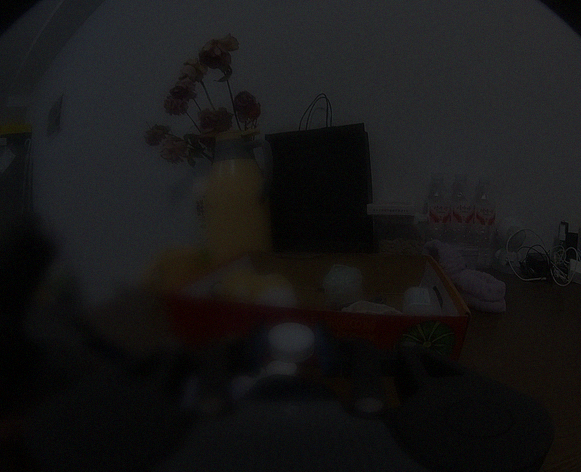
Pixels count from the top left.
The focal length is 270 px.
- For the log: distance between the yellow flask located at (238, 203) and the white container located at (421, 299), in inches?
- 15.0 in or so.
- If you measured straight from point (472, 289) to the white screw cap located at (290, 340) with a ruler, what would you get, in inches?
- Looks like 14.0 in.
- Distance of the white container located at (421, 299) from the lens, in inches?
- 9.7 in or so.
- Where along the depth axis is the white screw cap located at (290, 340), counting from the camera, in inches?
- Depth: 4.8 in.
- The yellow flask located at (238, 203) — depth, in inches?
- 20.0 in from the camera.
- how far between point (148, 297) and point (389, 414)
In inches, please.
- That's roughly 20.5 in.
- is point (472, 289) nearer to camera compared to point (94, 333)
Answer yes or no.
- No.
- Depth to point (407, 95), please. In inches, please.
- It's about 21.4 in away.
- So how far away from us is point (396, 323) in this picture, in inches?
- Roughly 8.5 in from the viewpoint.
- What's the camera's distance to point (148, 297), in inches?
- About 18.8 in.
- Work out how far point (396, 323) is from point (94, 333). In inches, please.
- 10.6 in or so.
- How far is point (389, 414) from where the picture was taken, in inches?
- Its depth is about 2.1 in.
